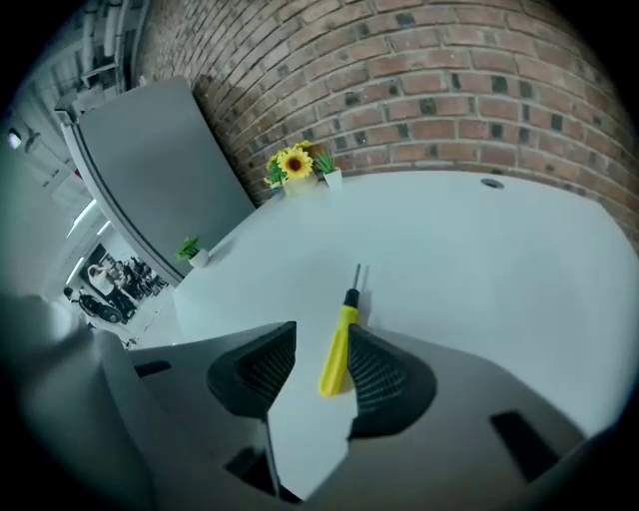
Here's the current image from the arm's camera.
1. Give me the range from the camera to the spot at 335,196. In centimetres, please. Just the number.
38.1
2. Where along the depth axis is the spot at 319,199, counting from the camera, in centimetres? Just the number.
40.1
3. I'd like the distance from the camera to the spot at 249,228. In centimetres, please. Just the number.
43.5
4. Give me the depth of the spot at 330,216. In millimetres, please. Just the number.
315
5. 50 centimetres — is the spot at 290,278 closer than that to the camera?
yes
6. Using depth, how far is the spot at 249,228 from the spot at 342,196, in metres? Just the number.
0.293
